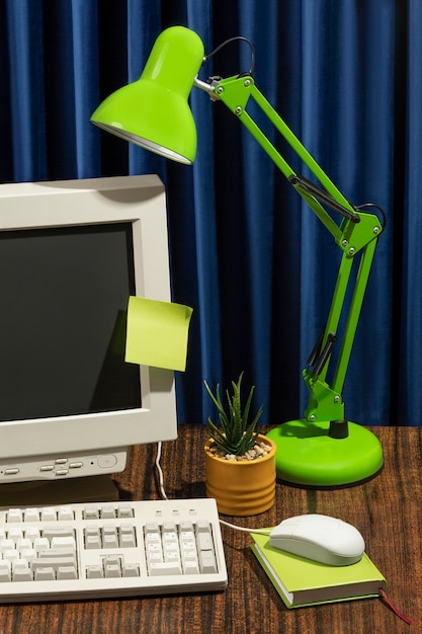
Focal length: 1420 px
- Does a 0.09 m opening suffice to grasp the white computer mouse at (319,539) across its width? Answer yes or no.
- Yes.
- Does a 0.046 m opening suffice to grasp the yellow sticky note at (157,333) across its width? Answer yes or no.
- No.
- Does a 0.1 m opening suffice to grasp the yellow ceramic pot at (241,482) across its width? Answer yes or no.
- Yes.
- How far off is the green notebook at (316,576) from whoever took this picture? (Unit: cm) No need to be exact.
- 156 cm.
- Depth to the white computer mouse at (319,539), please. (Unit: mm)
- 1574 mm.
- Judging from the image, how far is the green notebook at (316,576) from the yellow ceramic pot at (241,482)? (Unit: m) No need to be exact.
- 0.19 m.
